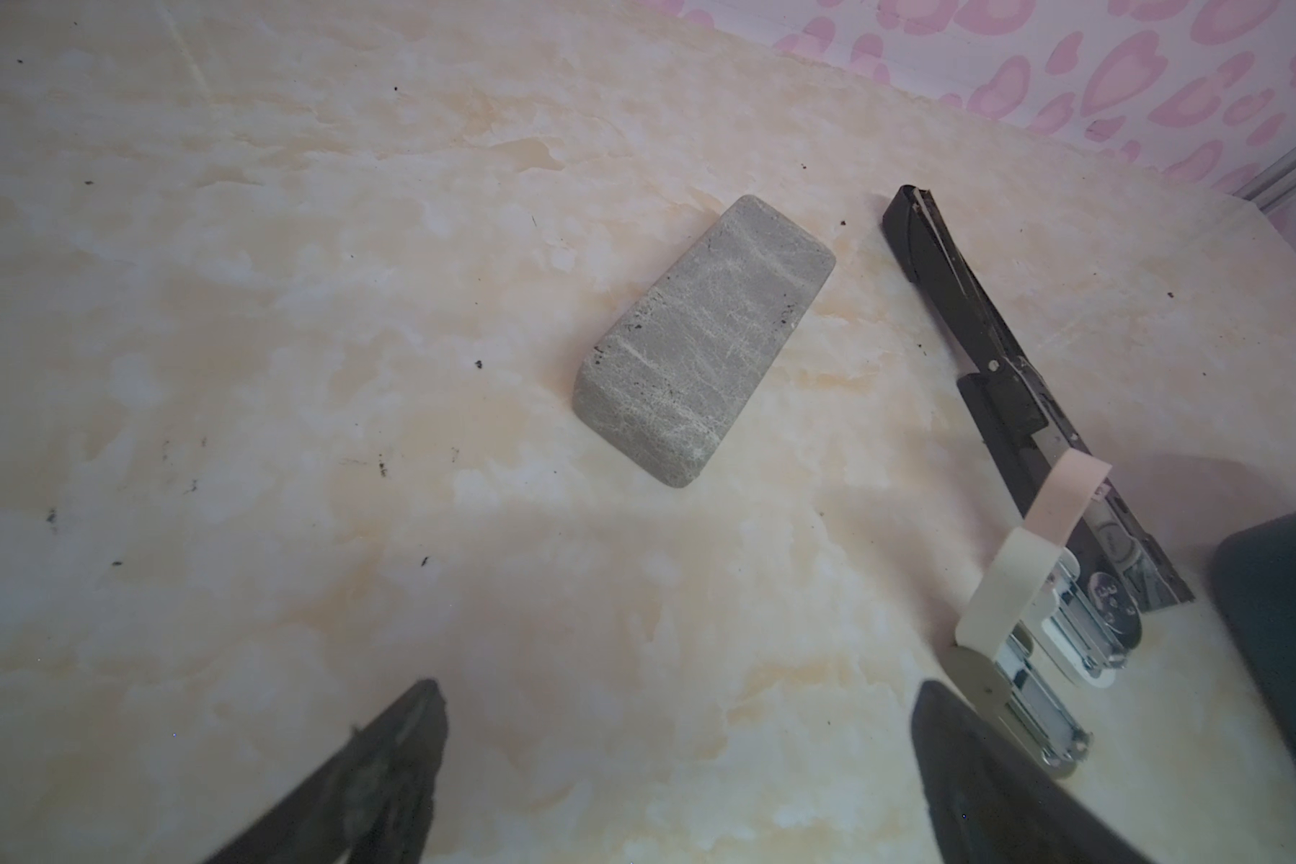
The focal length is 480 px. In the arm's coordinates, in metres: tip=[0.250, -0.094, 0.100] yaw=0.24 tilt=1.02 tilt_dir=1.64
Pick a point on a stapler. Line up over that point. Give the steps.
Stapler: at (995, 375)
Going straight down, the gripper lands at: (597, 725)
Error right in the image ≈ 0.219 m
Error up in the image ≈ 0.167 m
Image right, in the arm's axes = (cos(yaw), sin(yaw)) = (cos(0.24), sin(0.24)) = (0.971, 0.238)
Image up, in the arm's axes = (-sin(yaw), cos(yaw)) = (-0.238, 0.971)
Move = error right × image right + error up × image up = 0.219 × (0.971, 0.238) + 0.167 × (-0.238, 0.971) = (0.173, 0.214) m
Target = tip + move = (0.250, -0.094) + (0.173, 0.214) = (0.423, 0.120) m
Distance to move = √(0.173² + 0.214²) = 0.275 m
Lined up before moving (within 0.02 m)? 0.275 ≥ 0.02, so no
